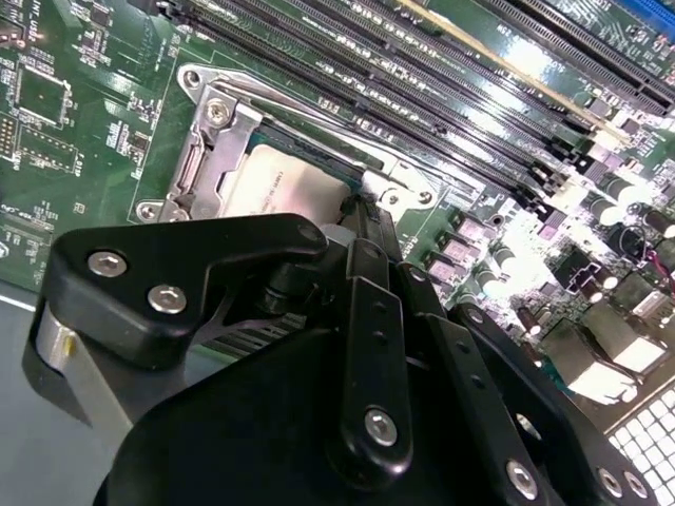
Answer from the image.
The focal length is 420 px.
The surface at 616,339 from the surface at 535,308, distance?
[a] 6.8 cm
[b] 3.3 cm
[b]

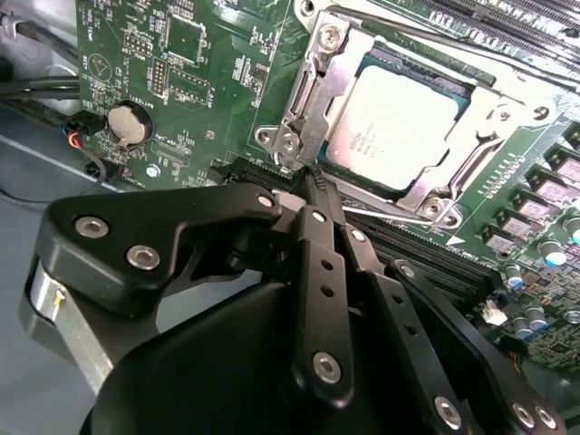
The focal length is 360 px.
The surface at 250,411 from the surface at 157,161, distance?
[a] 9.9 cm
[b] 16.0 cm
[b]

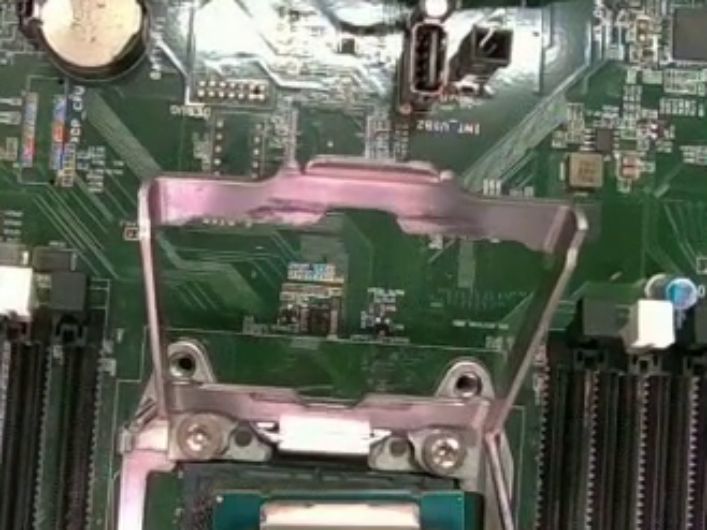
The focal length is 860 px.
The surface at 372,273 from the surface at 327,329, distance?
1.4 cm.

